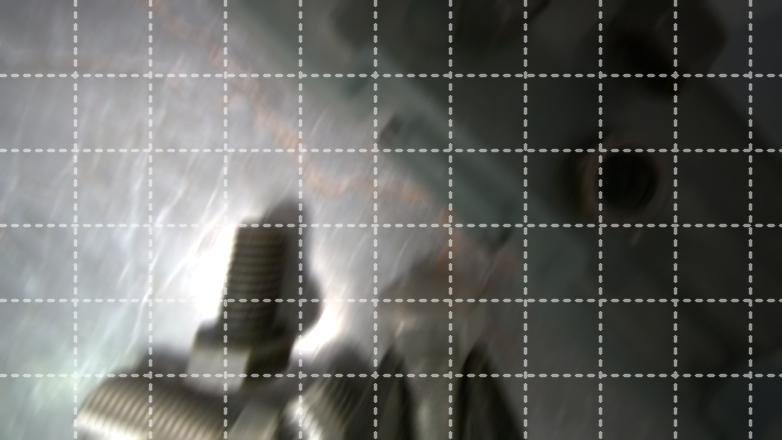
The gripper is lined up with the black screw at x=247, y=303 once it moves 4.3 centimetres to the left and 2.6 centimetres up.
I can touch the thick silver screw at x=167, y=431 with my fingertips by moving 6.6 centimetres to the left, 0.5 centimetres down and 1.2 centimetres back.
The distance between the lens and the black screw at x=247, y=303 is 8.2 centimetres.
